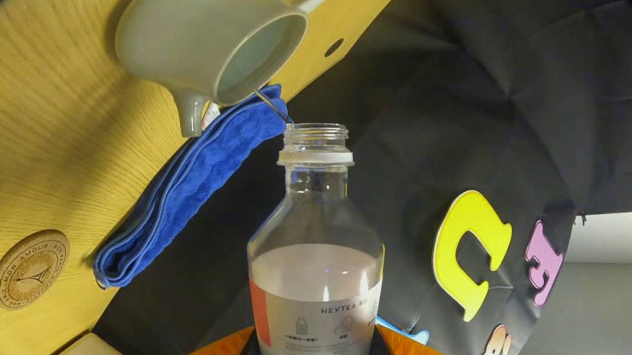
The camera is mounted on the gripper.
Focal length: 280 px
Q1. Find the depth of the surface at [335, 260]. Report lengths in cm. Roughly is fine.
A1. 9cm

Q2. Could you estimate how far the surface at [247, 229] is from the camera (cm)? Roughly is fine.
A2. 48cm

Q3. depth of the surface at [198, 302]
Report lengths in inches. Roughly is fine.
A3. 16in

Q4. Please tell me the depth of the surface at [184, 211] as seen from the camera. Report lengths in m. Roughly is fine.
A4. 0.35m

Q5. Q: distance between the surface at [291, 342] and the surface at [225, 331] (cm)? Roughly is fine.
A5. 43cm

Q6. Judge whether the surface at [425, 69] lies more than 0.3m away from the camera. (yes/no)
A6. yes

